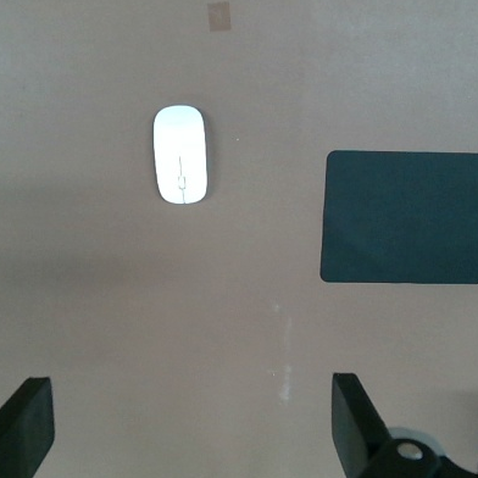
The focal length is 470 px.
From fingertips to the white mouse @ (178, 126), what's the distance?

It measures 39.4 cm.

